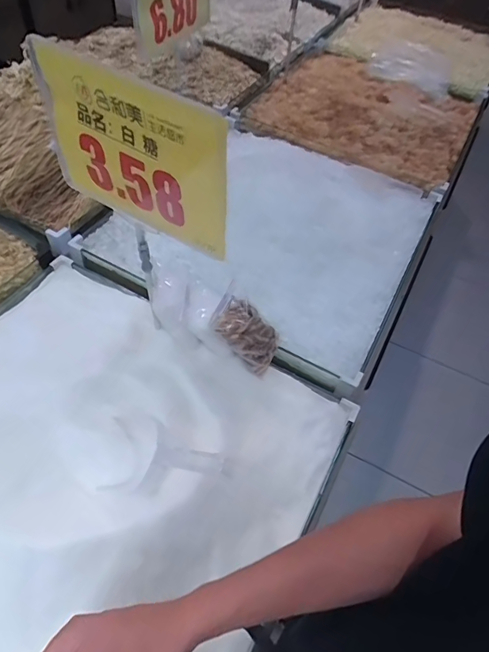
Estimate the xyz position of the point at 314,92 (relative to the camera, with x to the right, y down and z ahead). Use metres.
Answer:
(0.253, -0.838, 1.524)

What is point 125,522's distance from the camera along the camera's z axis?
0.622 meters

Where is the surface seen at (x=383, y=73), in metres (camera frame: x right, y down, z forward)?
(0.568, -1.028, 1.727)

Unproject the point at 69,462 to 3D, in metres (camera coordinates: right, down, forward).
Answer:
(-0.274, 0.213, 0.663)

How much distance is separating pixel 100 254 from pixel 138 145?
53.0cm

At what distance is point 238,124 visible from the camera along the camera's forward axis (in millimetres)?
1431

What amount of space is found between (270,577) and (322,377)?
53.5cm

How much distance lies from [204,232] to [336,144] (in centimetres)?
99.4

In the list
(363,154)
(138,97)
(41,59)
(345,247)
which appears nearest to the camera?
(138,97)

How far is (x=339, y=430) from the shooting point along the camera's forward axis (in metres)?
0.812

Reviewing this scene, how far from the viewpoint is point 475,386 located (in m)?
1.854

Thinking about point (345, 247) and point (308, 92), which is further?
point (308, 92)

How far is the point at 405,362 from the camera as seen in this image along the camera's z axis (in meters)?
1.848

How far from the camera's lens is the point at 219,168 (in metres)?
0.487

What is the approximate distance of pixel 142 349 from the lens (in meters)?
0.809

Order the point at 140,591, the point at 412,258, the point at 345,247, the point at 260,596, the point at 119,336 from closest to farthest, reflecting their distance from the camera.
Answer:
the point at 260,596 < the point at 140,591 < the point at 119,336 < the point at 345,247 < the point at 412,258

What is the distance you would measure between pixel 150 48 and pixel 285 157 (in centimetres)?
46.8

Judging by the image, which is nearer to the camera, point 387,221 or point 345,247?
point 345,247

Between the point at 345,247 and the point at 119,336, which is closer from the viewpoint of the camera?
the point at 119,336

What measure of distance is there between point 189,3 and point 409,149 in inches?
34.10

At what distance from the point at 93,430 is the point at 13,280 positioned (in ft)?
1.605

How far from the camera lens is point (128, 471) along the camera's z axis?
0.671 metres

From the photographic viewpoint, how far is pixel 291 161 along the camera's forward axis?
123.9 cm
